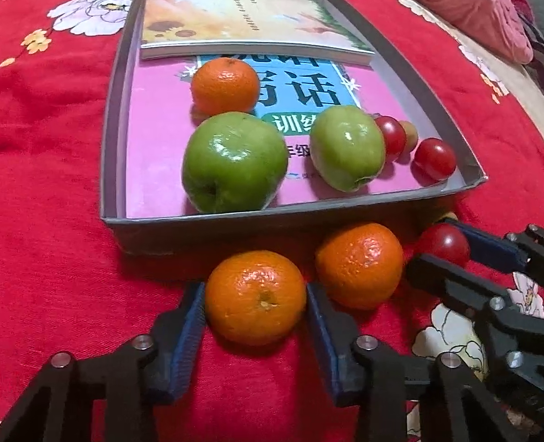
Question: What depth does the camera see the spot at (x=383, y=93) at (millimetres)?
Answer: 219 millimetres.

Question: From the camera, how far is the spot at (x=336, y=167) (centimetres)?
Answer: 13.2 centimetres.

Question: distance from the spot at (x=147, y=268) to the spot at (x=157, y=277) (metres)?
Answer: 0.006 metres.

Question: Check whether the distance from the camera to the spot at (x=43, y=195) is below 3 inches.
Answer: No.

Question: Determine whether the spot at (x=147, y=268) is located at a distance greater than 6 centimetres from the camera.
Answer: Yes.

